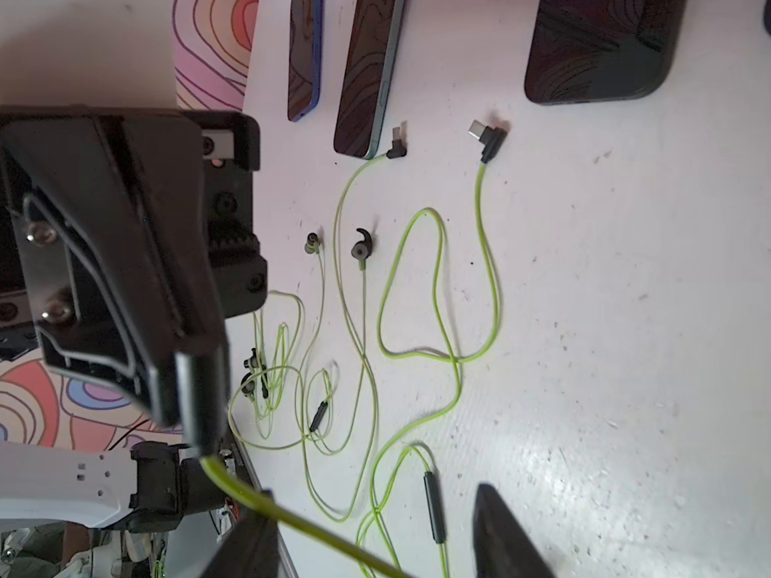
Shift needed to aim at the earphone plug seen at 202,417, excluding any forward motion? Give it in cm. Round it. For the TCP to aim directly at the earphone plug seen at 202,417, the required in-plane correction is 4 cm left and 2 cm up.
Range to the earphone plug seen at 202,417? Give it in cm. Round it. From the viewpoint of this photo, the earphone plug seen at 202,417 is 9 cm away.
